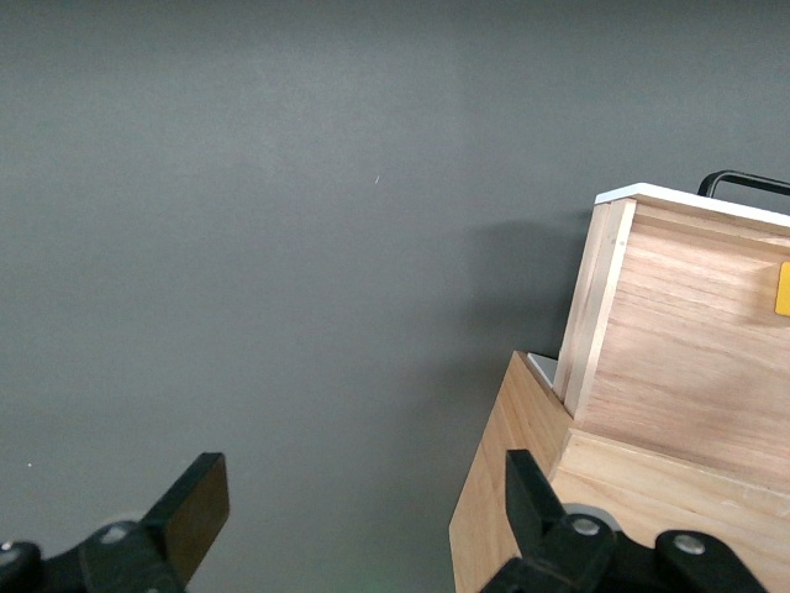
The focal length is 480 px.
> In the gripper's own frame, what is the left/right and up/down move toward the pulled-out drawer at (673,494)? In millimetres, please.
right: 226 millimetres and down: 107 millimetres
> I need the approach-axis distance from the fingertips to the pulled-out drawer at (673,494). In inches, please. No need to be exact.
about 8 inches
